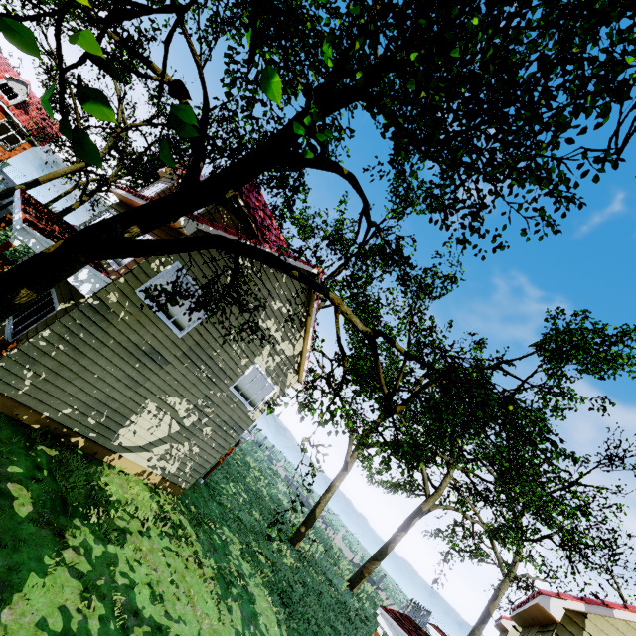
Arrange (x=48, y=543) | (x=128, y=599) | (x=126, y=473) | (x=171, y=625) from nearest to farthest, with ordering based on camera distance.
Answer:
(x=48, y=543) → (x=128, y=599) → (x=171, y=625) → (x=126, y=473)

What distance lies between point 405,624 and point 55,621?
934 cm

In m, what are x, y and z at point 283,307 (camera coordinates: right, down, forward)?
(-1.32, -0.40, 12.24)

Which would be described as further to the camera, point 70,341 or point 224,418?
point 224,418

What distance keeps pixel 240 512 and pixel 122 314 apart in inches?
527

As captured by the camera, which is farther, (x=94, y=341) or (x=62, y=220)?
(x=62, y=220)

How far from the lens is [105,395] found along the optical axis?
914cm

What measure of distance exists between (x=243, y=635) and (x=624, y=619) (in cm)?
945

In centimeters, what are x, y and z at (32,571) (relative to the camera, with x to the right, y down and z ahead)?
(-477, 424, 531)

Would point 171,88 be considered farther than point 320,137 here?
No

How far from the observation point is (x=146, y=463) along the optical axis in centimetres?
1085

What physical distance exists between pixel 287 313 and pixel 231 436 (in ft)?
18.3

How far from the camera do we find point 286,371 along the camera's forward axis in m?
13.7

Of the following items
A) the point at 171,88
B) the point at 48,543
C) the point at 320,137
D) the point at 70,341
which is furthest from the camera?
the point at 70,341

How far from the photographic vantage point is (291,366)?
13.8 meters

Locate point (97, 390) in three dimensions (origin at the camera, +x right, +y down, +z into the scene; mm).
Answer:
(-6192, 2027, 8945)

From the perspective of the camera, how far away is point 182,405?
35.9 feet

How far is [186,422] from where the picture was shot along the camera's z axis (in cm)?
1130

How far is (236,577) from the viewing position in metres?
11.2

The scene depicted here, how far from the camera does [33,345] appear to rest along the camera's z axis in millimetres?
7617

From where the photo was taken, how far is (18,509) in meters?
6.01

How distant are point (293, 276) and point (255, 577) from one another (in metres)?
13.3

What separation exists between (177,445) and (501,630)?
25.7 m
